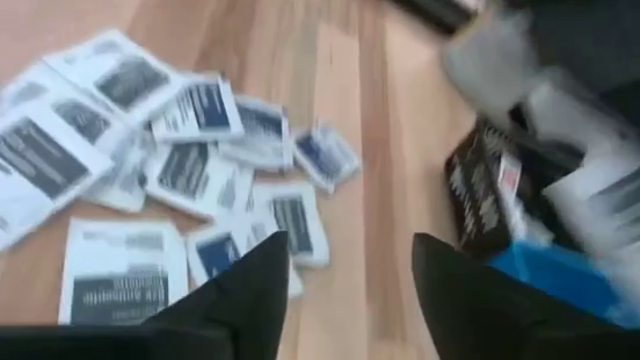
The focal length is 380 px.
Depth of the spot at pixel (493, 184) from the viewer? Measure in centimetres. About 27.0 cm.
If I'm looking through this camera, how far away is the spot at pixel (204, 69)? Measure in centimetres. About 24.4 cm.
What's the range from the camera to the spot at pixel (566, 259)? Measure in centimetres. About 25.9 cm.
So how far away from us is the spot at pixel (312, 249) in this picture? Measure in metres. About 0.220 m.
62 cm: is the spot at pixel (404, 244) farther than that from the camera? No.
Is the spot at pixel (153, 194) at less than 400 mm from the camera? Yes.
